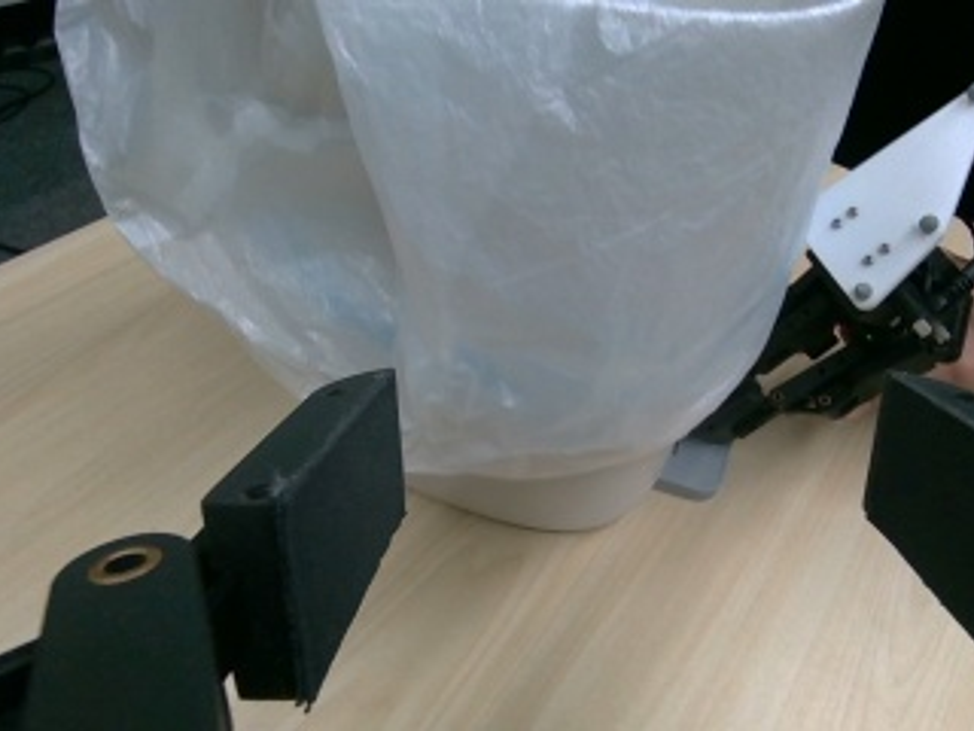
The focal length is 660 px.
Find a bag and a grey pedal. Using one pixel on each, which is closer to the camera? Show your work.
Bag: at (573, 214), depth: about 15.1 cm
Grey pedal: at (695, 464), depth: about 34.1 cm
Compare the depths: 15.1 < 34.1
Closer: bag
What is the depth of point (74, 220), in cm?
144.7
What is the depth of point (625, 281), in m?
0.166
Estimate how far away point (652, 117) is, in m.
0.140
